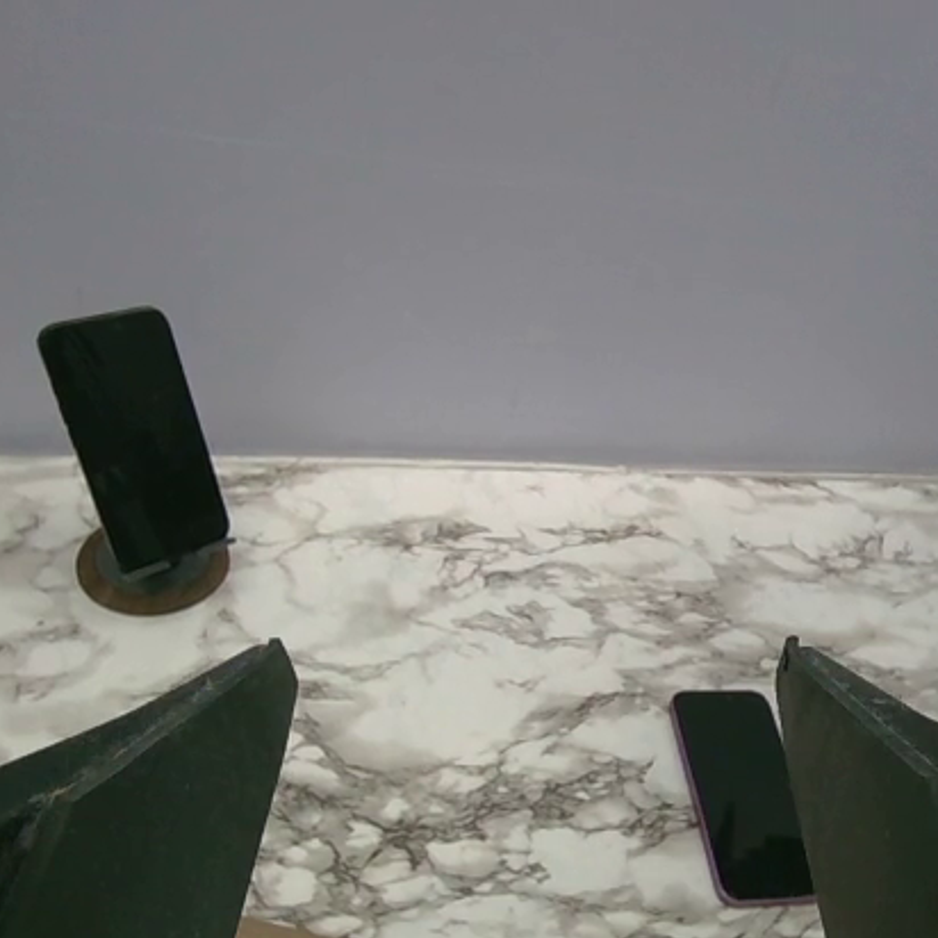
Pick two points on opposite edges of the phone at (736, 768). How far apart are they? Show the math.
True span ≈ 14.3 cm
Opposite edges: (717, 693), (770, 903)
Apparent span = √((770 − 717)² + (903 − 693)²) = 217 px
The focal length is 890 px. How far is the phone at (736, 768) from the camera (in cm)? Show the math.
Distance = focal length × true span / apparent span = 890 × 14.3 / 217 = 58.6 cm
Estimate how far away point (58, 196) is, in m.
0.541
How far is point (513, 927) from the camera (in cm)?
47.3
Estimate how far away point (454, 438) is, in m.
0.735
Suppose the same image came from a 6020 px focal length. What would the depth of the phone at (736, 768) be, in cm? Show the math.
Distance = focal length × true span / apparent span = 6020 × 14.3 / 217 = 396.7 cm
